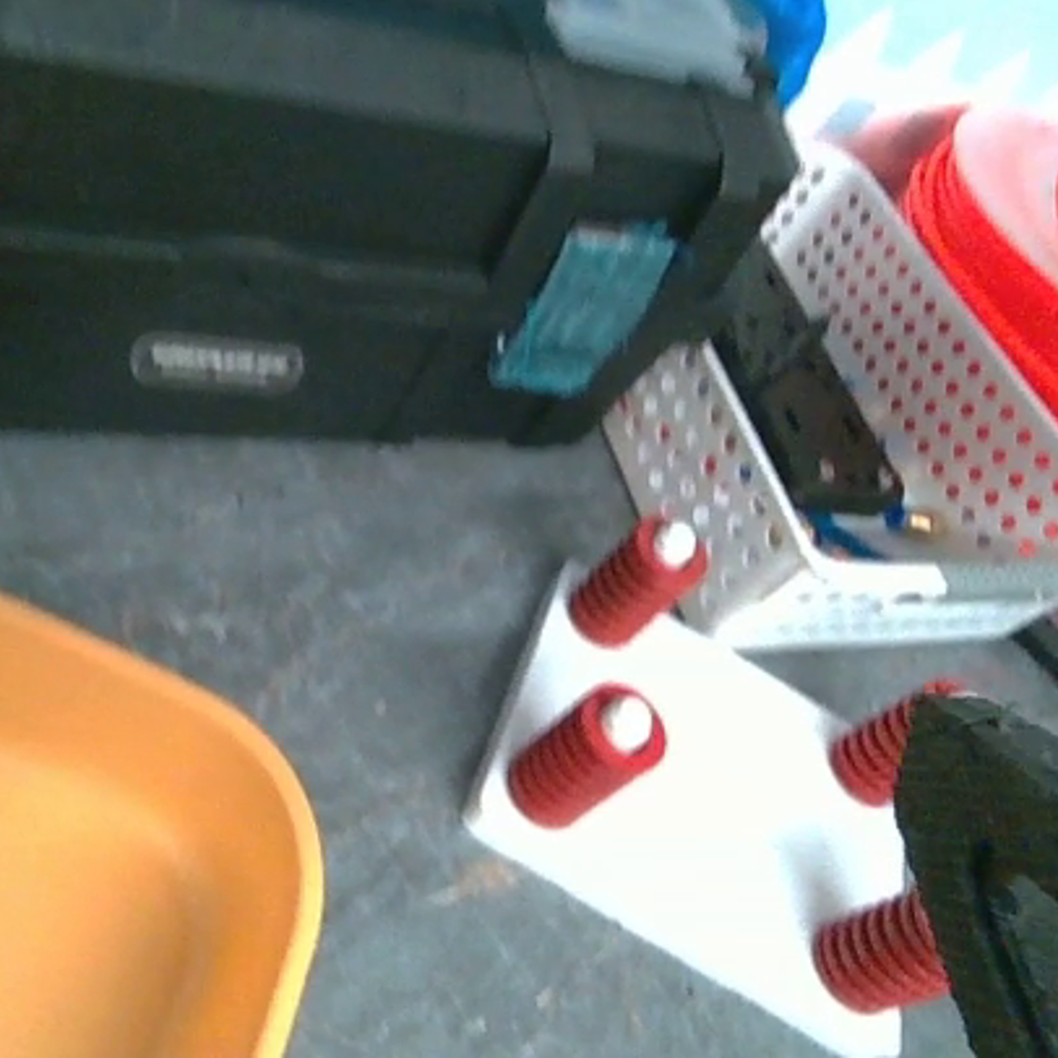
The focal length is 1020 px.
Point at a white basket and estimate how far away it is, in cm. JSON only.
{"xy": [1033, 538], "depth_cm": 49.3}
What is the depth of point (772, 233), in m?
0.65
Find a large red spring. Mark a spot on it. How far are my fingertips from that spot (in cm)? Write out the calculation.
Where the fingertips would meet: pixel (427, 801), depth ~ 9.5 cm
Large red spring: pixel (603, 743), depth ~ 31.7 cm
Forward = object depth - fingertip depth = 31.7 - 9.5 = 22.2 cm
Right of the fingertips ~ 5.7 cm
Down from the fingertips ~ 6.0 cm
Straight-line distance = sqrt(forward**2 + right**2 + down**2) = sqrt(22.2**2 + 5.7**2 + 6.0**2) = 23.7 cm
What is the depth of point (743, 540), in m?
0.41
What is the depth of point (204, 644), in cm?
36.1
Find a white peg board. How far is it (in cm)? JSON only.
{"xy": [736, 848], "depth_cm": 36.9}
